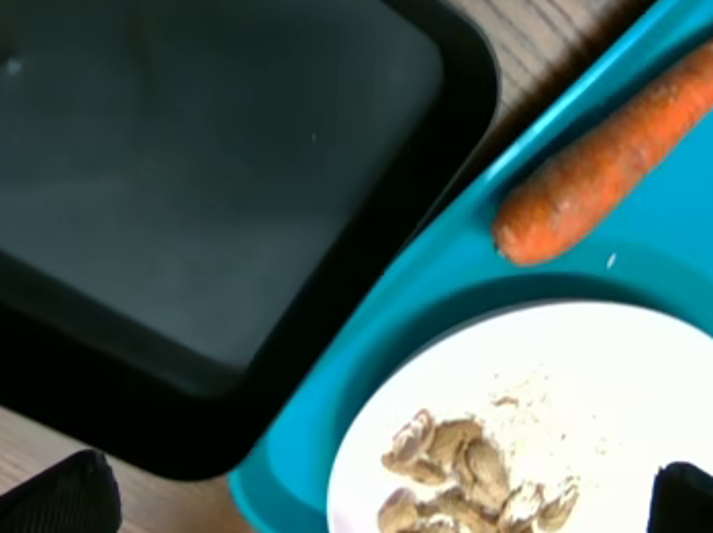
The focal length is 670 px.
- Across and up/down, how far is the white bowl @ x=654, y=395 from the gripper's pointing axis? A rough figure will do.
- Right: 11 centimeters, down: 10 centimeters.
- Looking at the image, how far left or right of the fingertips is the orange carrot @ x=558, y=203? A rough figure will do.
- Right: 6 centimeters.
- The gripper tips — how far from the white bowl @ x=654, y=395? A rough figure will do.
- 21 centimeters.
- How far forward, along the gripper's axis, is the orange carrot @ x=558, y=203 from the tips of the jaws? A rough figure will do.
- 13 centimeters.
